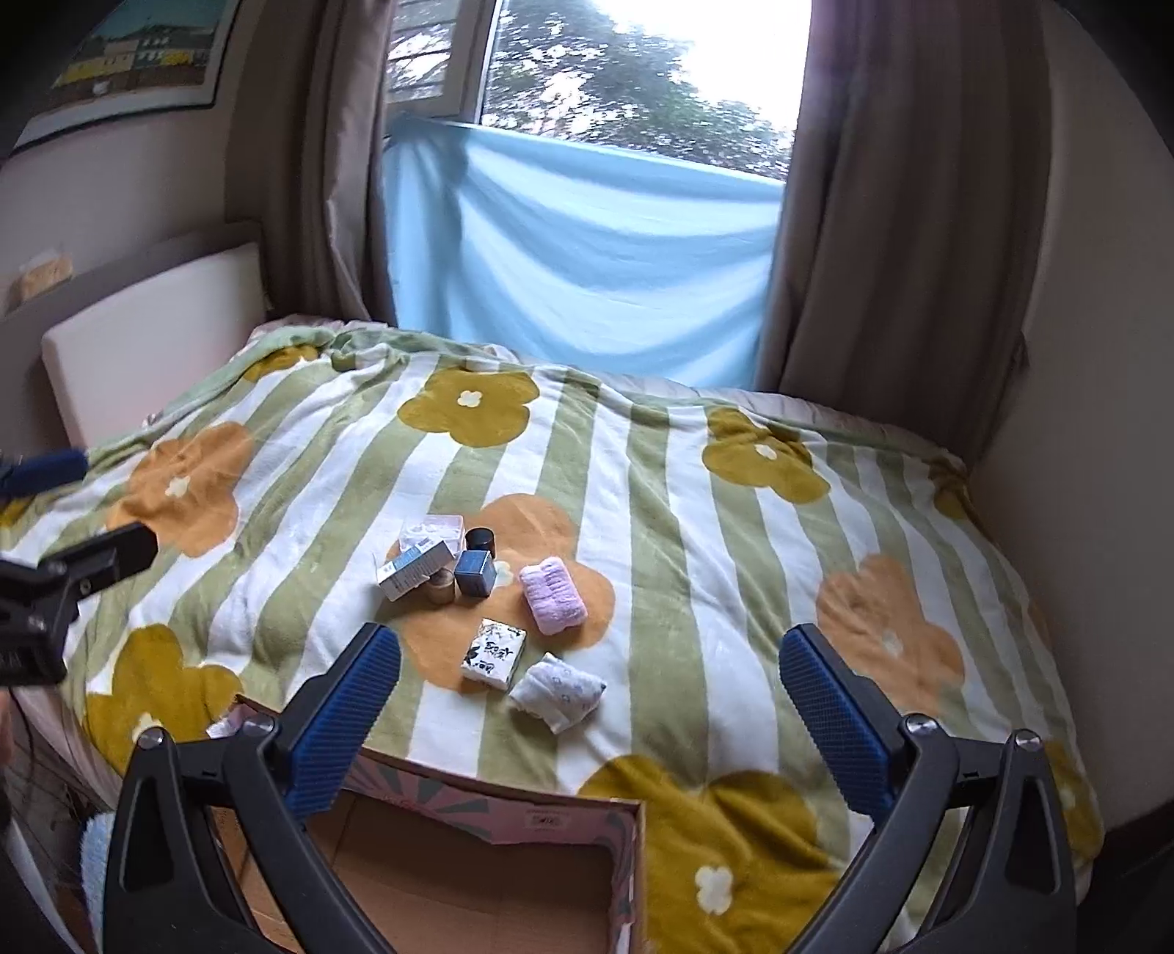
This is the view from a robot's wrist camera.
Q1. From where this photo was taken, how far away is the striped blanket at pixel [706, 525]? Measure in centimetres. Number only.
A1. 61.7

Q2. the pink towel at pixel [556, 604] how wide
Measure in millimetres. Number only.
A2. 51

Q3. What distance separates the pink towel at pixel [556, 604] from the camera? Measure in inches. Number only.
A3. 17.7

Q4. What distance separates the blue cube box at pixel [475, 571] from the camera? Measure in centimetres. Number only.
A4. 46.6

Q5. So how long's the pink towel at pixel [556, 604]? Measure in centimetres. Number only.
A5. 7.3

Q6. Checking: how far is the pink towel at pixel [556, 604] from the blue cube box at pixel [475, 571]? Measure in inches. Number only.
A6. 3.7

